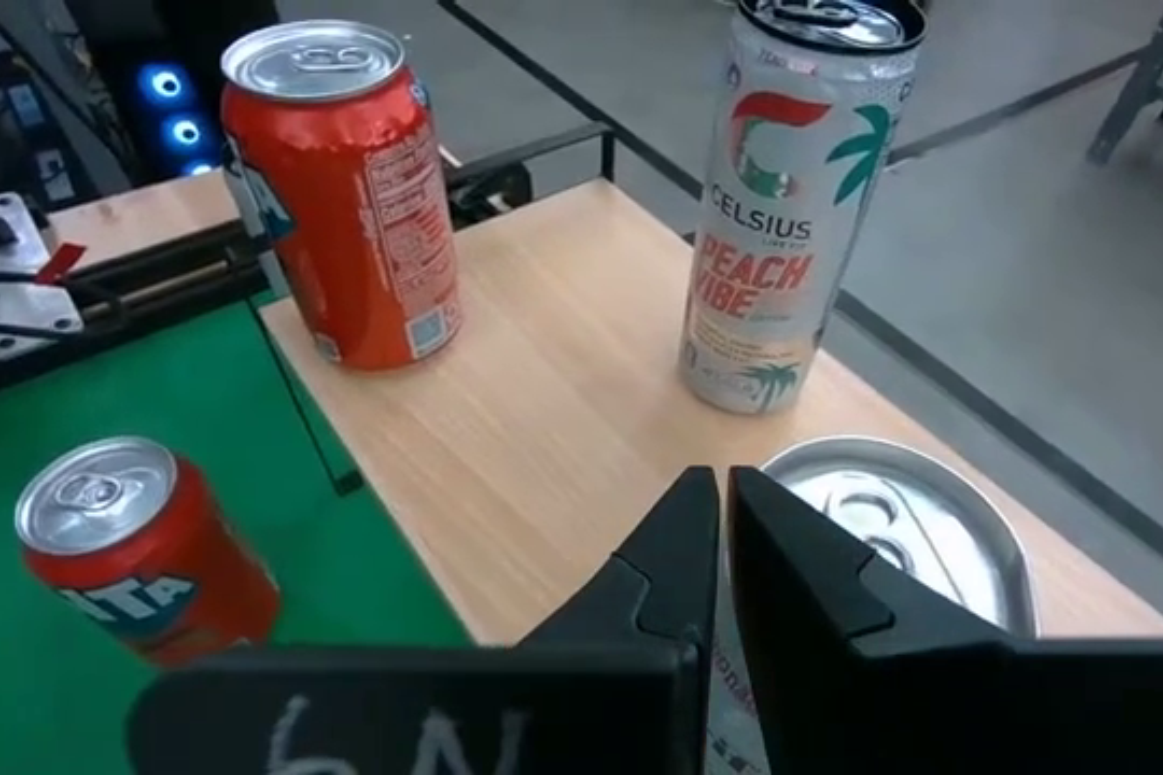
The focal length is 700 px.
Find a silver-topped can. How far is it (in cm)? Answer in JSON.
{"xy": [823, 54], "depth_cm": 18.8}
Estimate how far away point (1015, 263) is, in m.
2.053
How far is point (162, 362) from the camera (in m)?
0.475
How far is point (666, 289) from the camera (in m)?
0.349
